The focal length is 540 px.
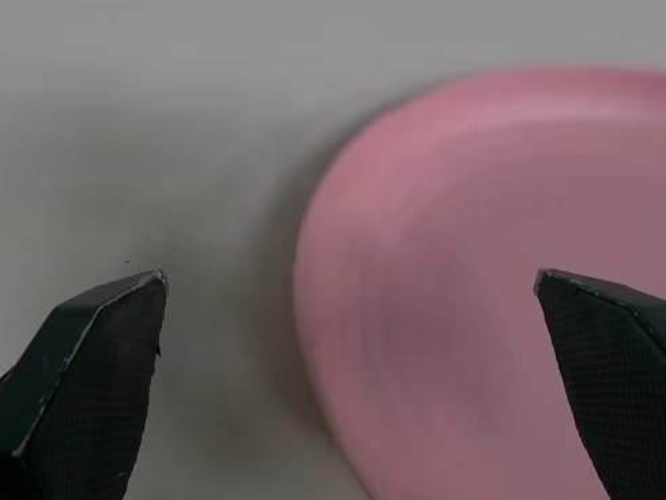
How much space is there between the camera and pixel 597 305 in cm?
8.4

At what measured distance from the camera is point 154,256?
15.6 cm

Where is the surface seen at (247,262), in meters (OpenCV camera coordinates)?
(-0.025, 0.004, 0.158)

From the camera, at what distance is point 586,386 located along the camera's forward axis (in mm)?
88

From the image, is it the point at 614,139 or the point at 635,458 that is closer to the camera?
the point at 635,458

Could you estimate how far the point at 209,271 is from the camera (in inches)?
6.09

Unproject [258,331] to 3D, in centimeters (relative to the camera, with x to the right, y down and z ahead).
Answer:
(-2.0, 2.2, 14.6)

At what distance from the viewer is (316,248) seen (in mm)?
154

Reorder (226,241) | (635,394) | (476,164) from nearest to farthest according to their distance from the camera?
(635,394) → (226,241) → (476,164)

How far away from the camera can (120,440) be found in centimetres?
7.7

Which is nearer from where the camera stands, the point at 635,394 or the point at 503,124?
the point at 635,394

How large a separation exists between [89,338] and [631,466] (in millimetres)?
75

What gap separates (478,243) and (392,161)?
37 millimetres

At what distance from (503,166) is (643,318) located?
0.120m

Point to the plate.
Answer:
[510,311]

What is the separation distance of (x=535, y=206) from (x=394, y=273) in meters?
0.057

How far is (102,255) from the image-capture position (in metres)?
0.154

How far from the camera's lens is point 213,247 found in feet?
0.523
